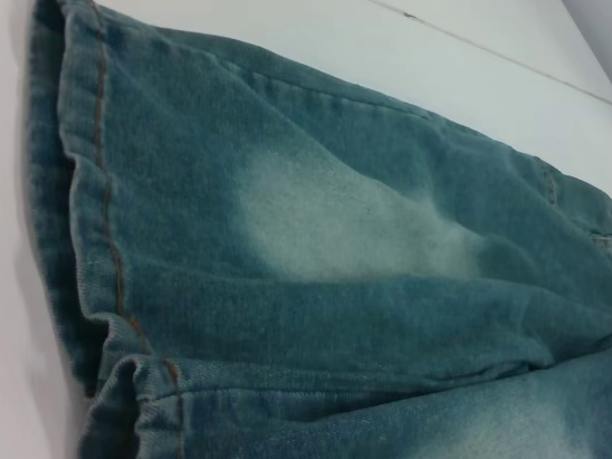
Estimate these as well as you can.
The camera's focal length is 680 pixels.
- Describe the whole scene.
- A piece of blue-green denim clothing with pale faded patches is spread out on a white surface. Its open leg ends are on the left, with brown stitching along the hems. A thin line runs across the white surface at the upper right.
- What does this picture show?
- It shows a close view of a faded blue-green denim garment lying on a white surface.
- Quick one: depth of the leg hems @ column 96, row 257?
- 0.230 m
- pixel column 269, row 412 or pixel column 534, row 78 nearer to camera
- pixel column 269, row 412
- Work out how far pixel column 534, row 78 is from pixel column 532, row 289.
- 0.364 m
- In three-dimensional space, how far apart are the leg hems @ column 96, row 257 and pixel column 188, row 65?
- 0.118 m
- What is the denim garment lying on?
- The denim garment is lying on a white surface.
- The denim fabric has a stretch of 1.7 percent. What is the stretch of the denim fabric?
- The stretch of the denim fabric is 1.7 percent.
